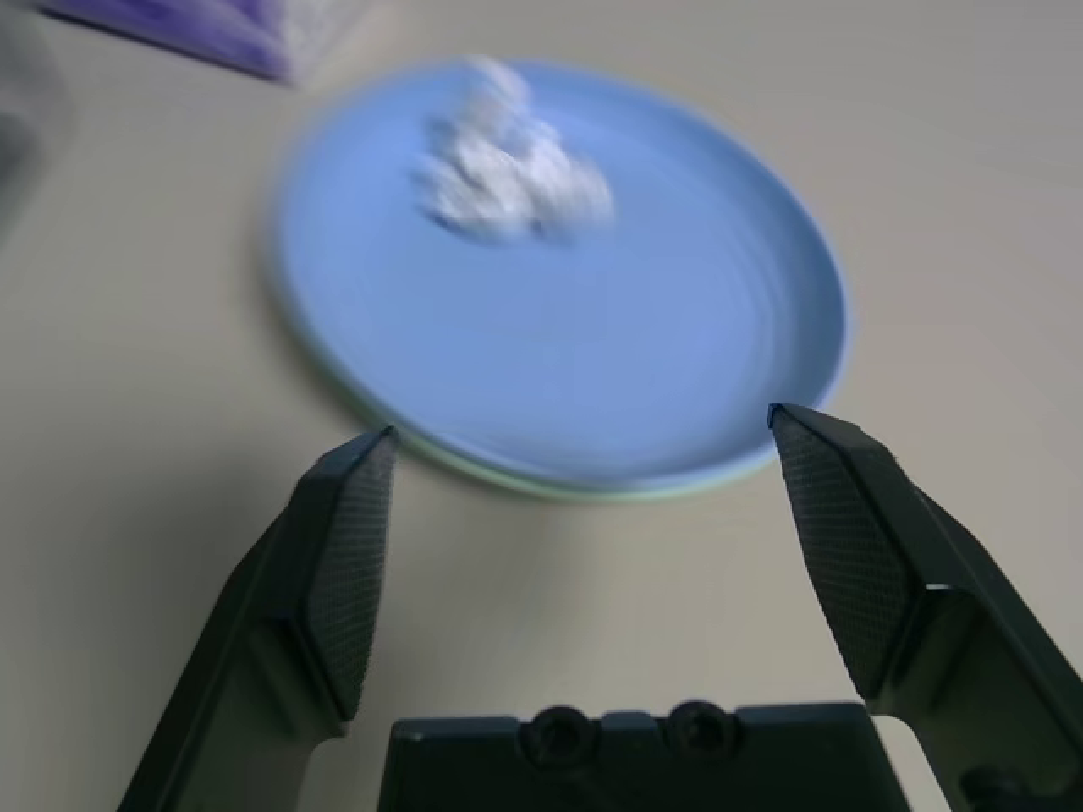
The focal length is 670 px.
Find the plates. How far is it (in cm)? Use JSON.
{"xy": [677, 339], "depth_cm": 24.7}
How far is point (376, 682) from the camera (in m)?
0.174
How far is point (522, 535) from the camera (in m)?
0.203
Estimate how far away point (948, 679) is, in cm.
7.7
